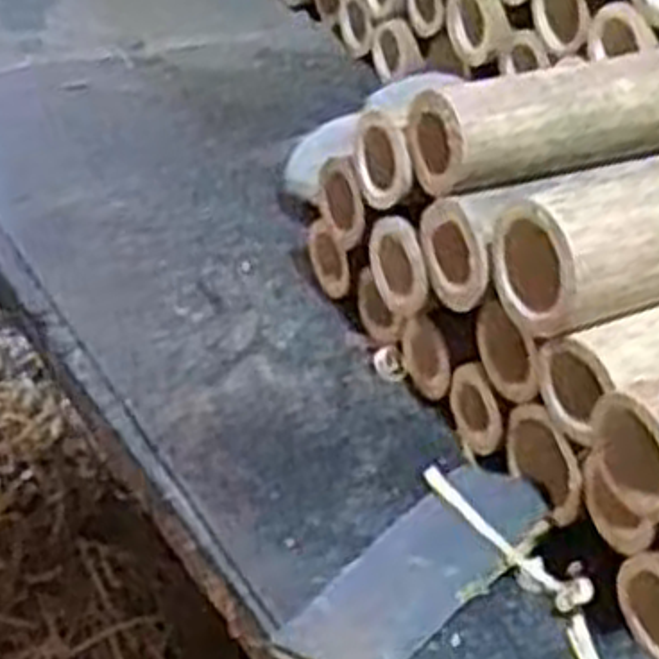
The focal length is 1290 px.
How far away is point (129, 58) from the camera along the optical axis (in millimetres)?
924

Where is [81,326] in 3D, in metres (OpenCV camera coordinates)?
(-0.131, -0.001, 0.681)

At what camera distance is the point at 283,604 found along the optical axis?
1.732 feet

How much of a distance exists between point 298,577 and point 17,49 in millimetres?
536

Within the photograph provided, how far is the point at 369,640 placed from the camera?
20.19 inches

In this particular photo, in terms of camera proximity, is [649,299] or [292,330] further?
[292,330]

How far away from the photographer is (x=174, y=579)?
110.5cm

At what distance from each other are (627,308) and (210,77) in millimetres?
466

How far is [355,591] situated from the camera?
53.2cm

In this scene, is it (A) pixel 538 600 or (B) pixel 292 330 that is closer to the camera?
(A) pixel 538 600

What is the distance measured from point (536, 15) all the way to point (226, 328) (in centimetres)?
28.3

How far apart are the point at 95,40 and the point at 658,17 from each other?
1.424 feet

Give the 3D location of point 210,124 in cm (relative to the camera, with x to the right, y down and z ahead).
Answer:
(-7.8, -13.5, 85.0)

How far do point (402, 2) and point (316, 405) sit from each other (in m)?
0.365

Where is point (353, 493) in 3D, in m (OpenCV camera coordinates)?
(0.011, 0.074, 0.582)

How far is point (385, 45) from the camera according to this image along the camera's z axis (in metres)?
0.910

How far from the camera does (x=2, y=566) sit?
41.68 inches

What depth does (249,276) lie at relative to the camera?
71.0 cm

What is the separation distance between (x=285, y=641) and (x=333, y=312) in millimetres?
224

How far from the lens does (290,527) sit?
564mm
